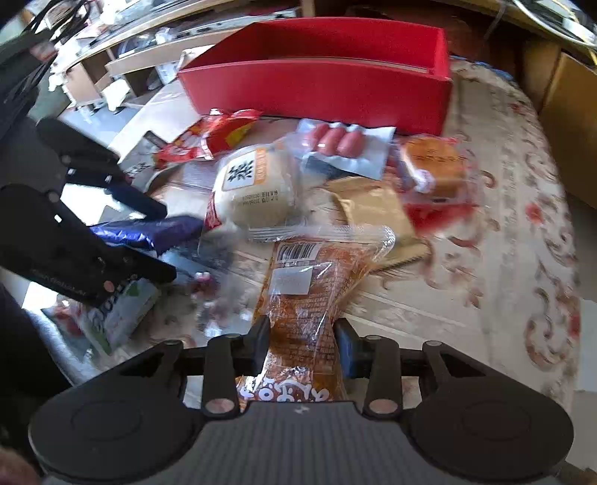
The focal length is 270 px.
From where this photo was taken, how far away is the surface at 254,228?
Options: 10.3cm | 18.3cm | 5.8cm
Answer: 18.3cm
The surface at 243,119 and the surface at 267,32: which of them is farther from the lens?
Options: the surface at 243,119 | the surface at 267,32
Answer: the surface at 267,32
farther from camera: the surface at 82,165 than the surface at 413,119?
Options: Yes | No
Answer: No
